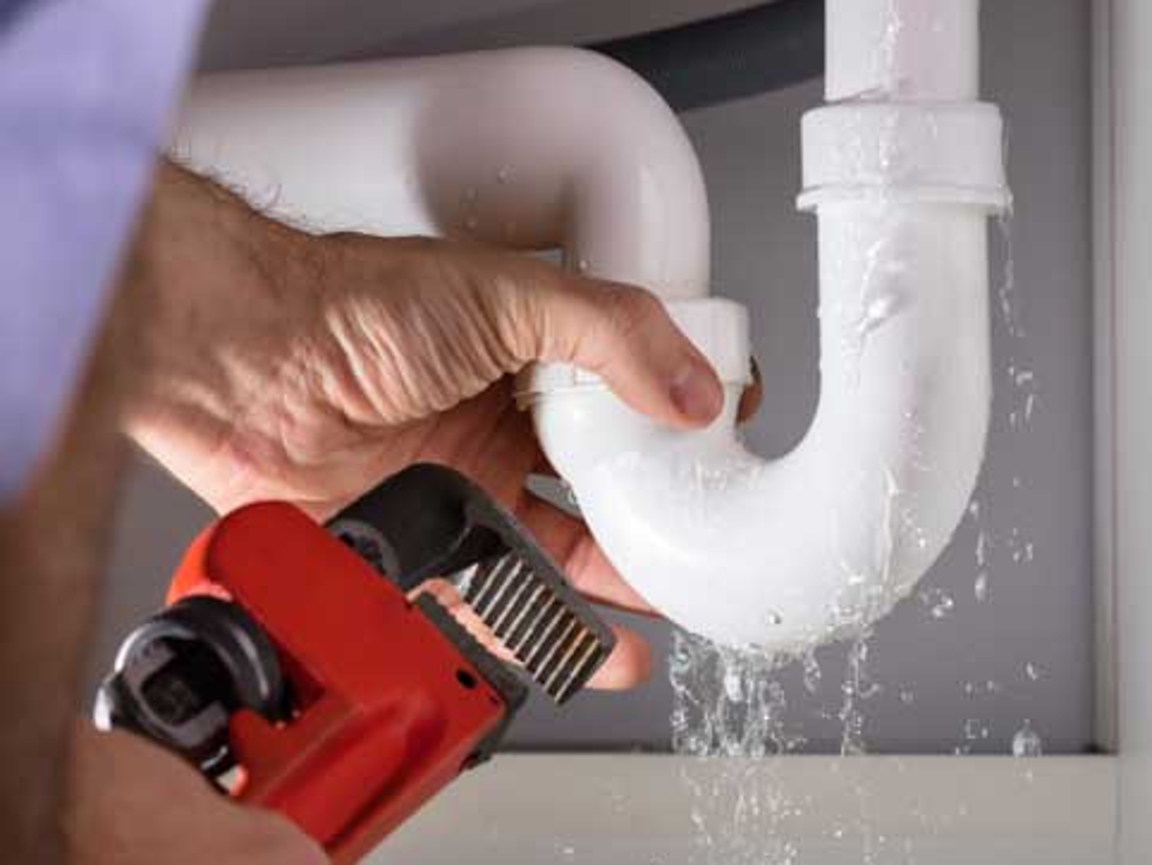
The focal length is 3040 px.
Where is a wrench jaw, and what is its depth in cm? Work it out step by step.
Location: (481, 572)
Opposite edges: (371, 491), (601, 665)
Size in the image = √((601 - 371)² + (665 - 491)²) = 288 px
Actual size ≈ 6.0 cm
Distance from the camera = focal length × actual size / size in the image = 3040 × 6.0 / 288 = 63.3 cm
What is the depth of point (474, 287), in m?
0.665
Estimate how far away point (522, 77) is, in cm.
69.0
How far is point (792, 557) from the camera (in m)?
0.645
